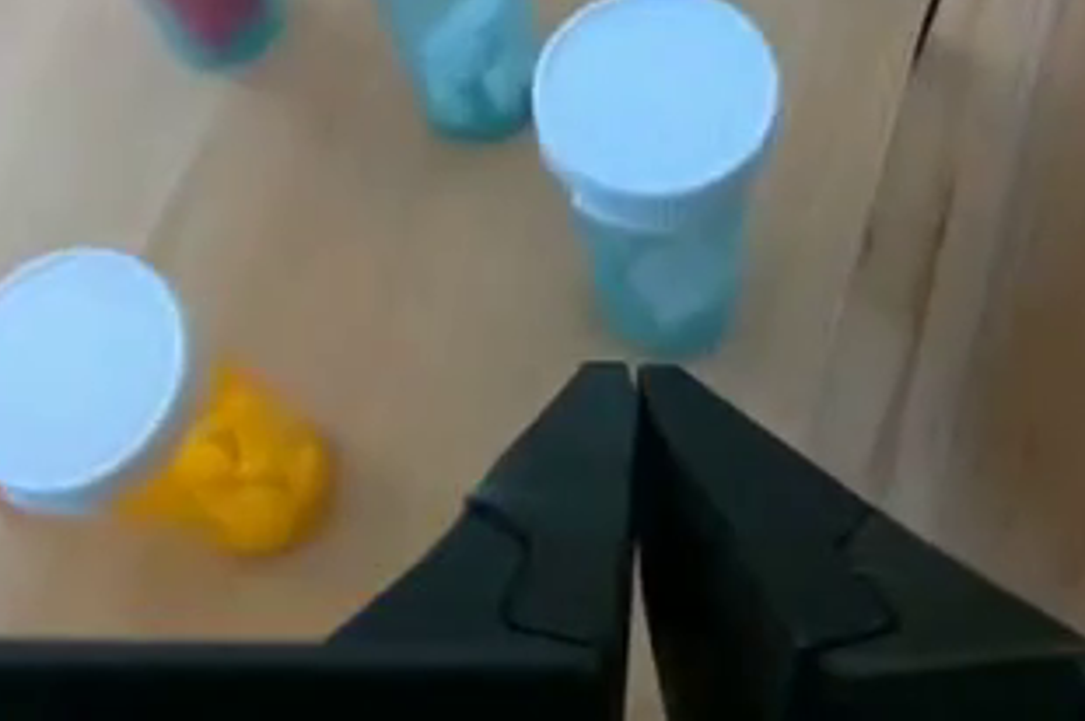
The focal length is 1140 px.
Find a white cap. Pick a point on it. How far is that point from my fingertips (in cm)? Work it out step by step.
Where the fingertips would meet: at (651, 420), depth ≈ 11.0 cm
White cap: at (659, 75), depth ≈ 11.4 cm
Ahead = object depth - fingertip depth = 11.4 - 11.0 = 0.4 cm
Right of the fingertips ≈ 0.1 cm
Down from the fingertips ≈ -3.4 cm
Distance = √(ahead² + right² + down²) = √(0.4² + 0.1² + (-3.4)²) = 3.4 cm
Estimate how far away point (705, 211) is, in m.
0.12
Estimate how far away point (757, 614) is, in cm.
6.7
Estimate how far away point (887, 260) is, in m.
0.22
